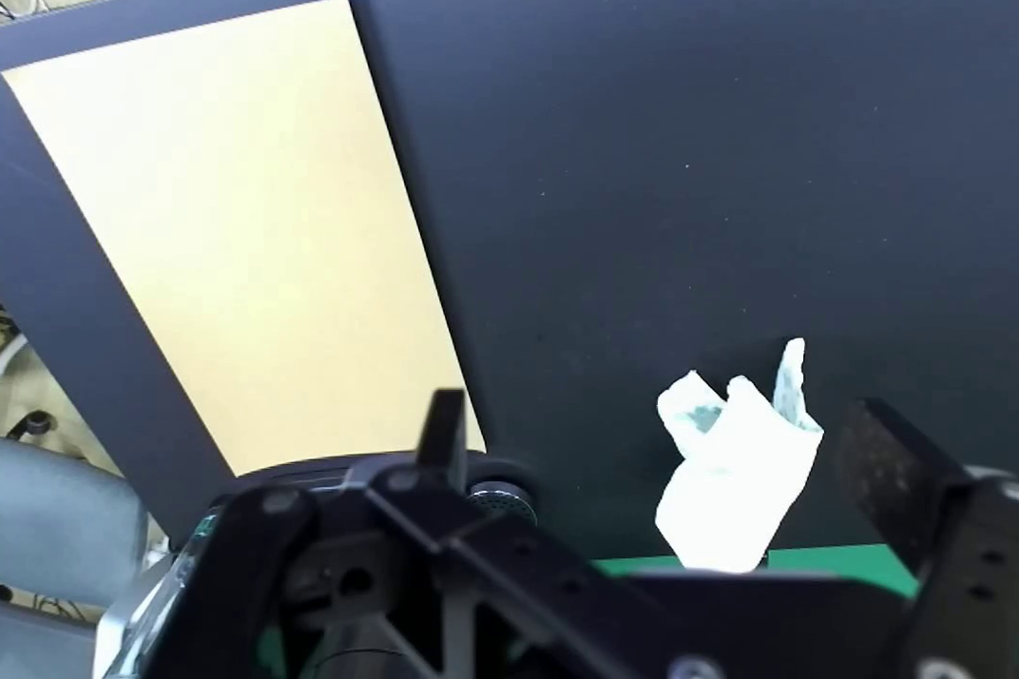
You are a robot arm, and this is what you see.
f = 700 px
longest side of the brown paper sheet at (x=245, y=241): 17.7 in
lens-to-cloth at (x=737, y=484) distance: 22.2 in
